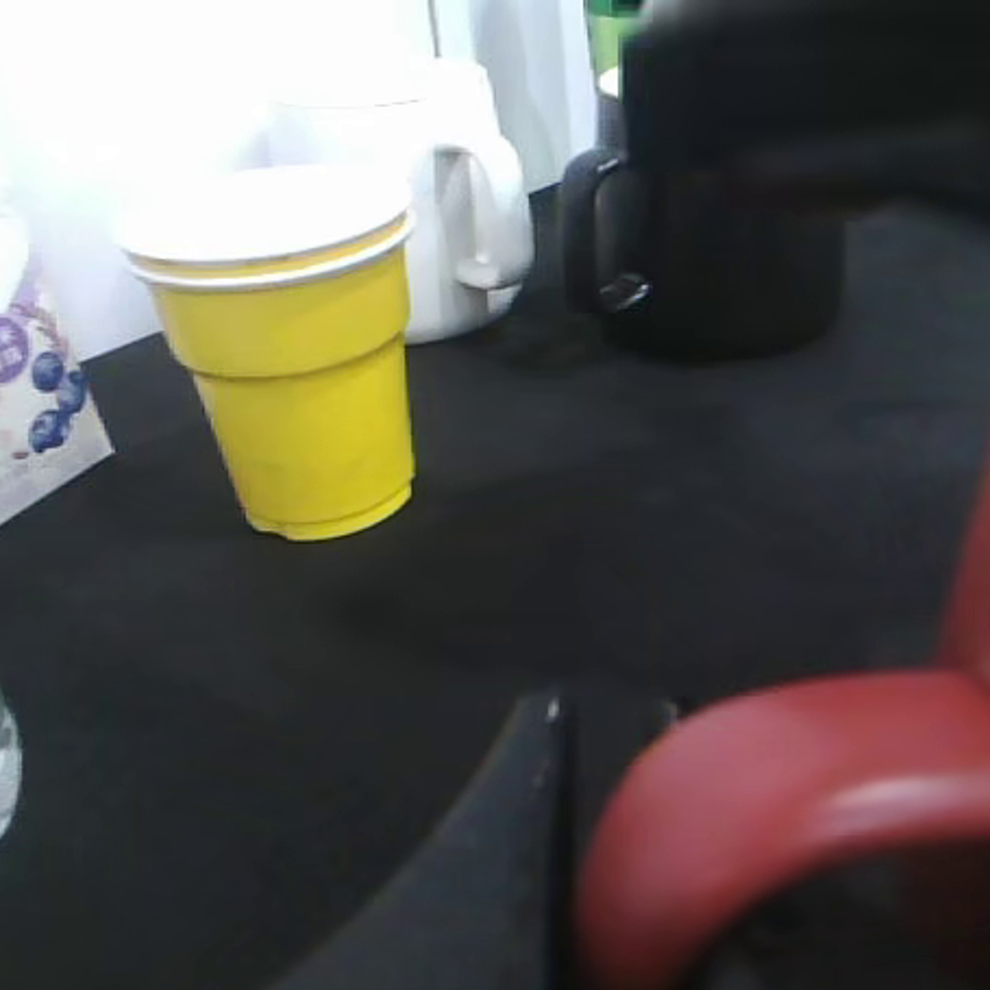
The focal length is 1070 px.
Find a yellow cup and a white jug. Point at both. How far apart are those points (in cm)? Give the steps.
Yellow cup: at (290, 360), depth ≈ 25.7 cm
White jug: at (442, 207), depth ≈ 38.2 cm
Difference in the image plane ≈ 7.2 cm
Depth difference = 38.2 - 25.7 = 12.5 cm
Straight-line distance = √(difference in the image plane² + depth difference²) = √(7.2² + 12.5²) = 14.4 cm
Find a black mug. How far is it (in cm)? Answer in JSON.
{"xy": [706, 251], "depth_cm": 35.1}
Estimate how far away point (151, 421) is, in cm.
35.5
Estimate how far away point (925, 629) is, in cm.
23.7
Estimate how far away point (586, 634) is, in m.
0.24
